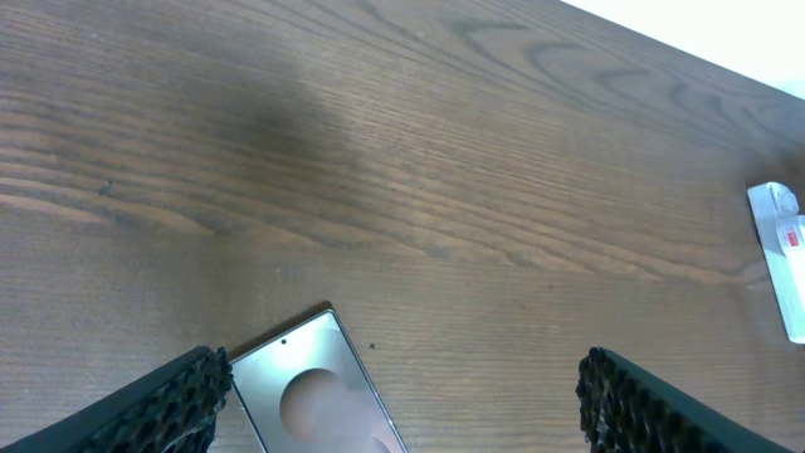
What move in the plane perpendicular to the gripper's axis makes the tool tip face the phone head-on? left by 58 mm; down by 150 mm
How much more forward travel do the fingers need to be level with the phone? 115 mm
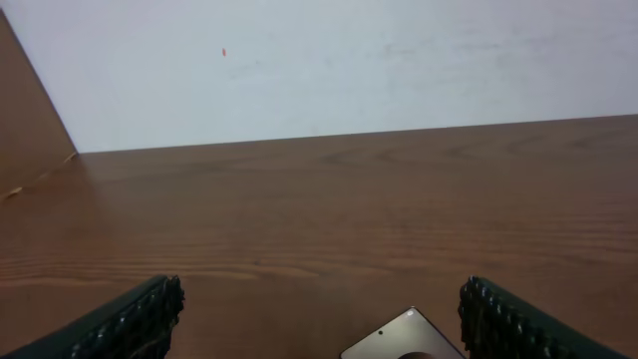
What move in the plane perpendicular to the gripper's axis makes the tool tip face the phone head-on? right by 67 mm; down by 144 mm
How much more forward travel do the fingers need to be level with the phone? 96 mm
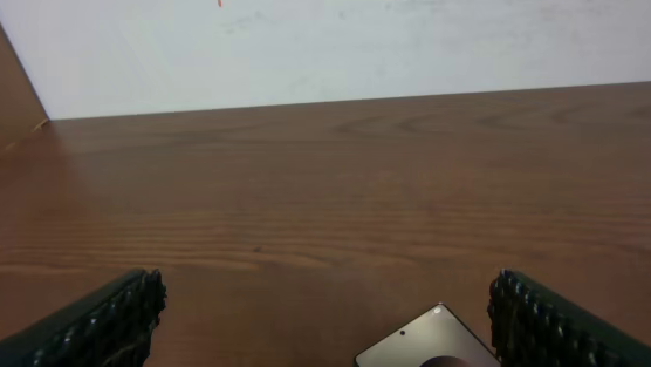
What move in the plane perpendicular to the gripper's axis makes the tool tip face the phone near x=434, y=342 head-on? right by 70 mm; down by 142 mm
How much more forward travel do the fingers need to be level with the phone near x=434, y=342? 96 mm
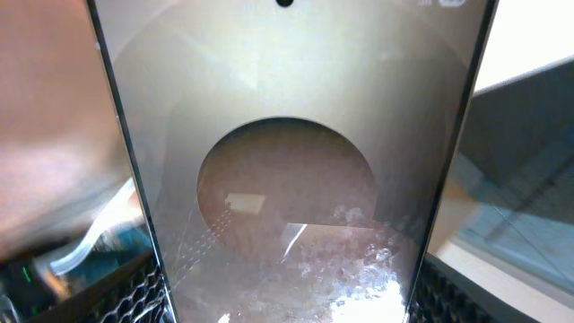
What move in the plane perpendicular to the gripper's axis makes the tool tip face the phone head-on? right by 2 mm; up by 55 mm
